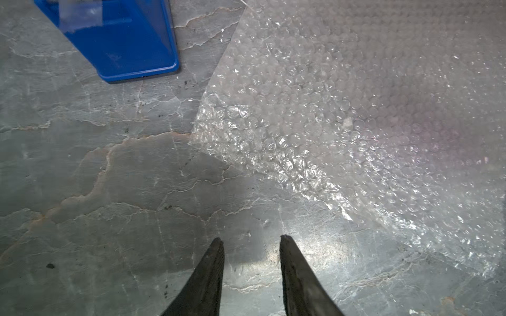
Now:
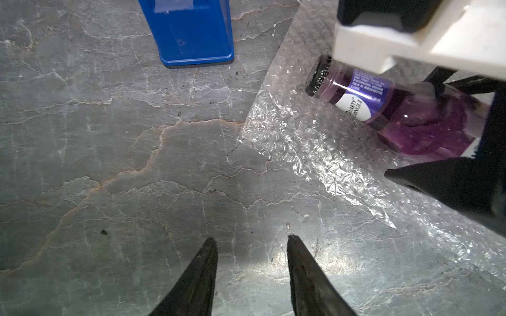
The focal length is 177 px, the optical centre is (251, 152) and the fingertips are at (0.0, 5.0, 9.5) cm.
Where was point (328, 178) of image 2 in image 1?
[283, 176]
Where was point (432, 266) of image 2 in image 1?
[393, 254]
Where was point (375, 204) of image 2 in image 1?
[329, 198]
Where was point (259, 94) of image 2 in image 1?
[205, 96]
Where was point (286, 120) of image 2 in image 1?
[236, 121]
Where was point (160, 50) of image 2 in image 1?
[95, 66]
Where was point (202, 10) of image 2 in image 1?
[124, 24]
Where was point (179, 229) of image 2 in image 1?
[135, 251]
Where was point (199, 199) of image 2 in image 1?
[154, 217]
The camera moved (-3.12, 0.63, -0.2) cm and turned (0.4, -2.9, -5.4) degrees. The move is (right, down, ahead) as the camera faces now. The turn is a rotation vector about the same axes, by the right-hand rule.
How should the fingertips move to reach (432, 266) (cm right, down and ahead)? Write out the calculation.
Match in image 1: (393, 254)
Lens distortion: small
With the camera's turn undone = (393, 254) rotated by (-0.4, 2.9, 5.4) degrees = (398, 274)
Shift in x = 398 - 432 = -34 px
Pixels from centre = 398 - 251 = 147 px
Depth = (focal length × move right - pixels from centre × move ahead) / shift = (177 × (-3.12) - 147 × (-0.2)) / (-34) = (-552.24 - (-29.4)) / (-34) = -522.84 / (-34) = 15.4 cm
Right of the camera ≈ 15.7 cm
Down from the camera ≈ 9.4 cm
Offset = (right, down, depth) - fingertips = (15.7, 9.4, 15.4) - (0.0, 5.0, 9.5) = (15.7, 4.4, 5.9) cm
Between the fingers? no
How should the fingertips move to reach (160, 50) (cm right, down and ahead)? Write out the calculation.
Match in image 1: (95, 66)
Lens distortion: small
With the camera's turn undone = (95, 66) rotated by (-0.4, 2.9, 5.4) degrees = (119, 58)
Shift in x = 119 - 160 = -41 px
Pixels from centre = 119 - 251 = -132 px
Depth = (focal length × move right - pixels from centre × move ahead) / shift = (177 × (-3.12) - (-132) × (-0.2)) / (-41) = (-552.24 - 26.4) / (-41) = -578.64 / (-41) = 14.1 cm
Right of the camera ≈ -7.3 cm
Down from the camera ≈ -7.6 cm
Offset = (right, down, depth) - fingertips = (-7.3, -7.6, 14.1) - (0.0, 5.0, 9.5) = (-7.3, -12.6, 4.6) cm
Between the fingers? no
